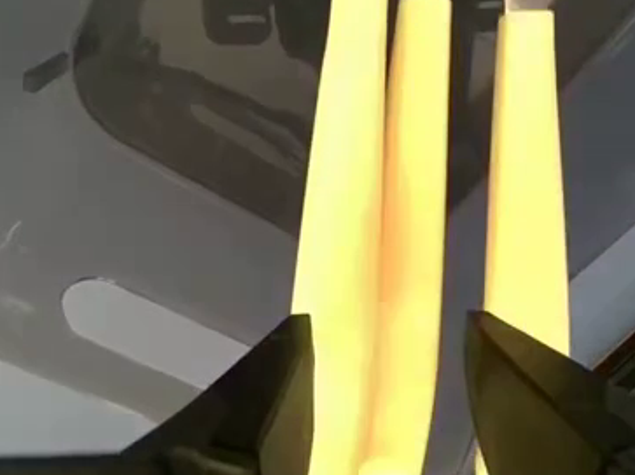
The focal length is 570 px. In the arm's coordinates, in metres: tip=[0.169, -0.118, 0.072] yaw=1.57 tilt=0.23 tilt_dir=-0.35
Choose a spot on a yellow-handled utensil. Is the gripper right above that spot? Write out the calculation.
Yellow-handled utensil: pixel (527, 241)
Spot straight below the gripper: (381, 351)
Error right in the image ≈ 0.028 m
Error up in the image ≈ 0.017 m
Image right, in the arm's axes = (cos(yaw), sin(yaw)) = (cos(1.57), sin(1.57)) = (0.001, 1.000)
Image up, in the arm's axes = (-sin(yaw), cos(yaw)) = (-1.000, 0.001)
Move = error right × image right + error up × image up = 0.028 × (0.001, 1.000) + 0.017 × (-1.000, 0.001) = (-0.017, 0.028) m
New position = tip + move = (0.169, -0.118) + (-0.017, 0.028) = (0.152, -0.090) m
Length of the move = √((-0.017)² + 0.028²) = 0.033 m
Lined up (within 0.02 m)? 0.033 ≥ 0.02, so no
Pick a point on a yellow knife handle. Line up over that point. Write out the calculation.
Yellow knife handle: pixel (413, 206)
Spot straight below the gripper: (381, 351)
Error right in the image ≈ 0.005 m
Error up in the image ≈ 0.023 m
Image right, in the arm's axes = (cos(yaw), sin(yaw)) = (cos(1.57), sin(1.57)) = (0.001, 1.000)
Image up, in the arm's axes = (-sin(yaw), cos(yaw)) = (-1.000, 0.001)
Move = error right × image right + error up × image up = 0.005 × (0.001, 1.000) + 0.023 × (-1.000, 0.001) = (-0.023, 0.005) m
New position = tip + move = (0.169, -0.118) + (-0.023, 0.005) = (0.146, -0.113) m
Length of the move = √((-0.023)² + 0.005²) = 0.024 m
Lined up before the move (within 0.02 m)? 0.024 ≥ 0.02, so no
